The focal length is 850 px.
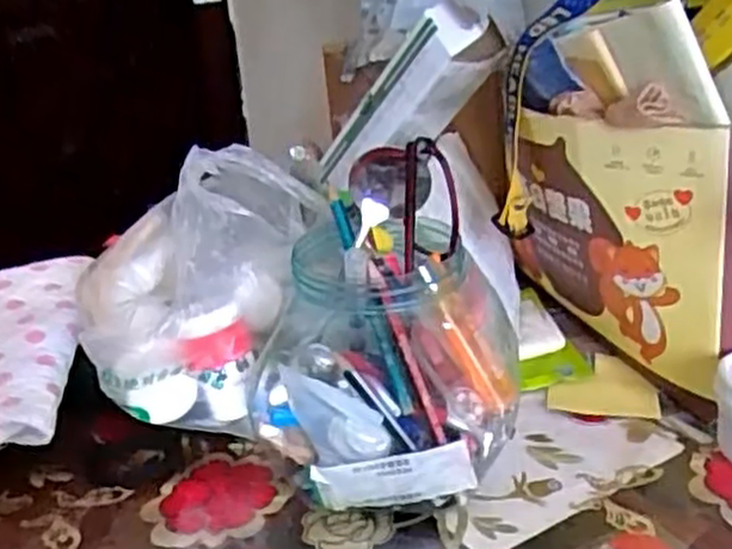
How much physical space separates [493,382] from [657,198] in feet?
0.500

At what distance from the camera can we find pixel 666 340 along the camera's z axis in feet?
1.644

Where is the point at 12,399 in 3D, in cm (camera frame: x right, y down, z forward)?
(-20.3, 7.2, 49.8)

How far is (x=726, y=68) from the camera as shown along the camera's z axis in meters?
0.457

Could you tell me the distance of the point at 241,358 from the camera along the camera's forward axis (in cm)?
48.3

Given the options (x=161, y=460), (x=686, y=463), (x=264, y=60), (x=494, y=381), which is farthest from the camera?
(x=264, y=60)

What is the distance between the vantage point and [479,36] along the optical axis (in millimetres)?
521

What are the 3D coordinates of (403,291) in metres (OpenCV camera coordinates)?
(0.018, 0.008, 0.405)

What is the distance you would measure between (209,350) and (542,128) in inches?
9.55

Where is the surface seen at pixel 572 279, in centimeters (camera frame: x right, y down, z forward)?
(14.3, 0.4, 58.0)

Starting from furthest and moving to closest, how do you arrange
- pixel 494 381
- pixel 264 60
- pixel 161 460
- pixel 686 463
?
pixel 264 60 → pixel 161 460 → pixel 686 463 → pixel 494 381

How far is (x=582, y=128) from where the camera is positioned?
49.5cm

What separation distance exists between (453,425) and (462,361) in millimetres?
36

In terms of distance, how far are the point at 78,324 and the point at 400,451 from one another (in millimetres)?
244

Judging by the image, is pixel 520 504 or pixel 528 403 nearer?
pixel 520 504

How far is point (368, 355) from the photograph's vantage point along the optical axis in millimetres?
475

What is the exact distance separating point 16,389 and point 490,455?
28.0cm

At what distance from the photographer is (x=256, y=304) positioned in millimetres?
510

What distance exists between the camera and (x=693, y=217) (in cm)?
46.2

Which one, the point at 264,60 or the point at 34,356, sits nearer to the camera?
the point at 34,356

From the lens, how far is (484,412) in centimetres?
42.6

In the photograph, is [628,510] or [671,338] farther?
[671,338]

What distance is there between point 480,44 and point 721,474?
28.8 cm
